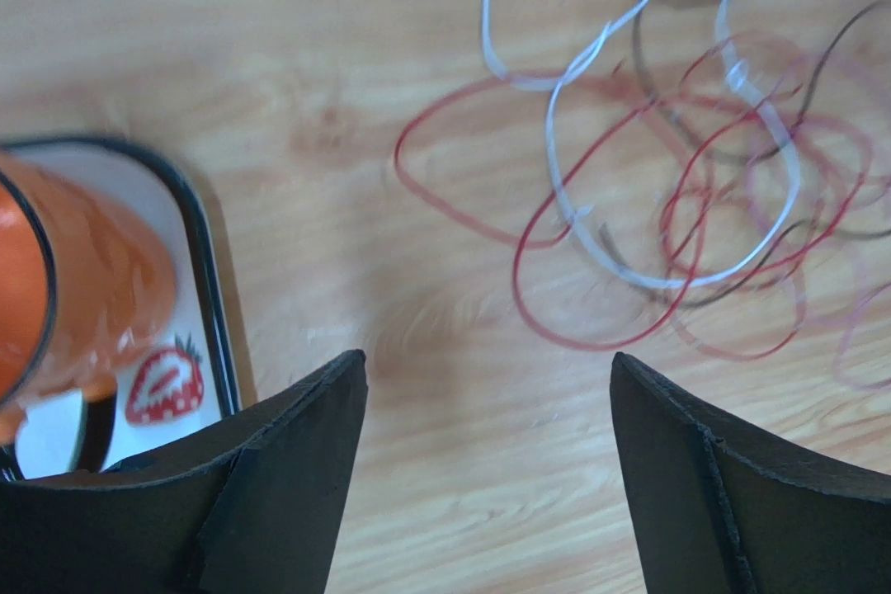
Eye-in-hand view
Q: which one closer to gripper, the strawberry-patterned tray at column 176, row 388 or the orange cup?
A: The orange cup, it's closer.
